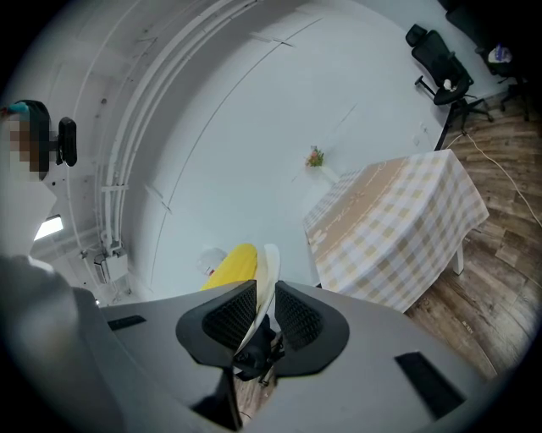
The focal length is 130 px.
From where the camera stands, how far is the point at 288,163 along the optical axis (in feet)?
3.557

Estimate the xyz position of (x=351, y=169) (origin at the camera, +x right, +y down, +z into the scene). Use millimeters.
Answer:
(668, -388, 899)

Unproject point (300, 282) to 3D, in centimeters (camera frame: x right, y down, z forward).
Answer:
(37.0, 75.2, 137.7)

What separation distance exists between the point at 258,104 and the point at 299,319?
146.1 cm

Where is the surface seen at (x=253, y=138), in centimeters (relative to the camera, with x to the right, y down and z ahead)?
(-13.6, -73.6, 107.8)

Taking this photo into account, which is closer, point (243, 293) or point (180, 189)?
point (243, 293)

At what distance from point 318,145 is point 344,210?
71.6cm

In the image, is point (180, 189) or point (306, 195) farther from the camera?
point (180, 189)

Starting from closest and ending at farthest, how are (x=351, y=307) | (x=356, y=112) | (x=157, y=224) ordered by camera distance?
(x=351, y=307) → (x=356, y=112) → (x=157, y=224)

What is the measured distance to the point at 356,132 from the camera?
0.889 meters

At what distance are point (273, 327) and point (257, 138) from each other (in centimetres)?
206.1

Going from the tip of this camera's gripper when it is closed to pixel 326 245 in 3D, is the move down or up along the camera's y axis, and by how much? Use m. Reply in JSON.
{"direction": "down", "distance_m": 0.070}

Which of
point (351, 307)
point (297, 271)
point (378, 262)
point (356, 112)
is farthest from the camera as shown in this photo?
point (297, 271)

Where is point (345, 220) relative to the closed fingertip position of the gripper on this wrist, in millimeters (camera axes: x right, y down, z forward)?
(353, -40, 415)

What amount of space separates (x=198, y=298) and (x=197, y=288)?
2.313 m

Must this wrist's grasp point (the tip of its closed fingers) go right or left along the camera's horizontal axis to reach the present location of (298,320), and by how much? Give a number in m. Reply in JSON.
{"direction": "right", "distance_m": 0.028}

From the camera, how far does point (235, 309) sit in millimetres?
77

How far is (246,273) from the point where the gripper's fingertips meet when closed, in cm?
2.8

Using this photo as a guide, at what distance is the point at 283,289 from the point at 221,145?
140.0cm

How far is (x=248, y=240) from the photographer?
1.356m

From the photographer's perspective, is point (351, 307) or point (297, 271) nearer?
point (351, 307)

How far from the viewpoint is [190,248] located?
61.62 inches

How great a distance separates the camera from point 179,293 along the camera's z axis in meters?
1.967

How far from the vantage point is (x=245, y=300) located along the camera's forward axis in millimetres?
90

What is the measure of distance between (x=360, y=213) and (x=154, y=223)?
8.035ft

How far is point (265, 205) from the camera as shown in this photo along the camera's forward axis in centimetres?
122.2

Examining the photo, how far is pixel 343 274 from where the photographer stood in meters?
0.328
